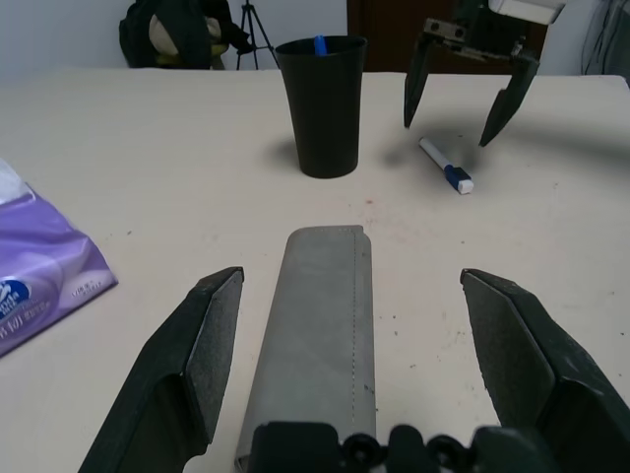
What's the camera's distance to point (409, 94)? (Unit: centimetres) 33.0 centimetres
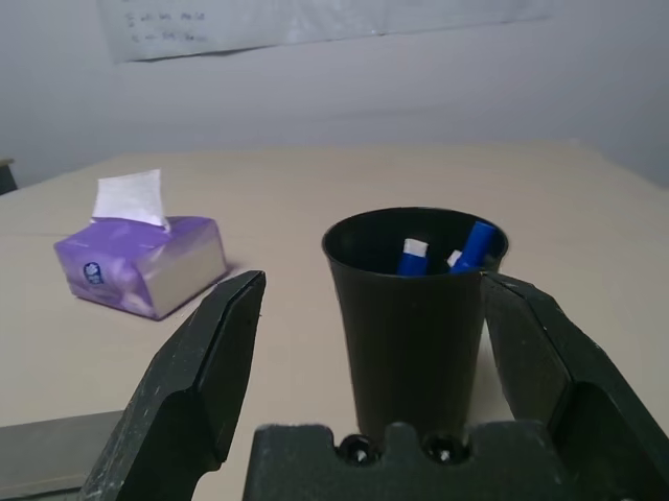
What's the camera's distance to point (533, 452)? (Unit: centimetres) 6.0 centimetres
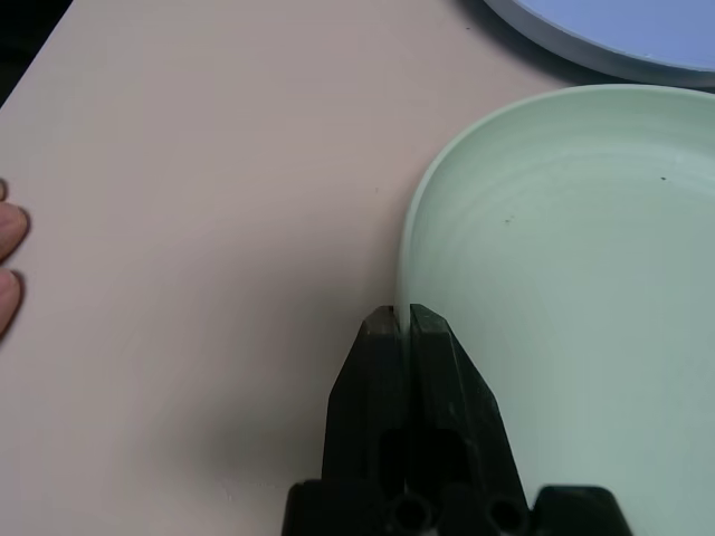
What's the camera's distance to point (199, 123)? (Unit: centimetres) 16.9 centimetres
